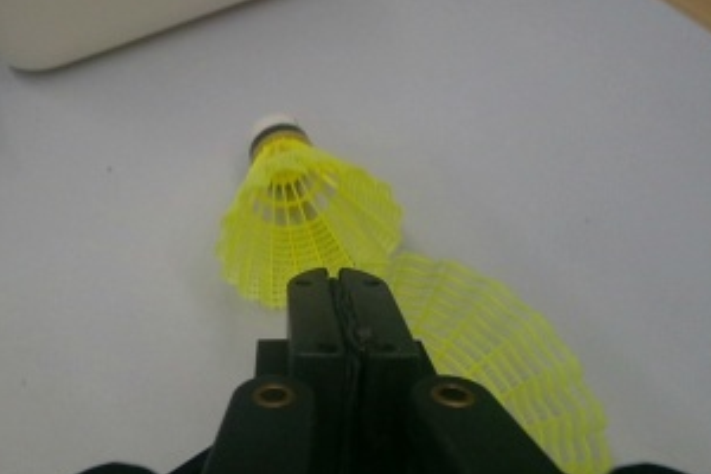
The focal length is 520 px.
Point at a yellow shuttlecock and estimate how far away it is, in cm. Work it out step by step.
Pixel: (496, 344)
Endpoints: (389, 262), (606, 438)
Size in the image = √((606 - 389)² + (438 - 262)²) = 279 px
True size ≈ 9.6 cm
Depth = focal length × true size / size in the image = 520 × 9.6 / 279 = 17.9 cm
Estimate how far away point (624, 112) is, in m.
0.238
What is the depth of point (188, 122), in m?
0.251
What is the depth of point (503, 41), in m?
0.264
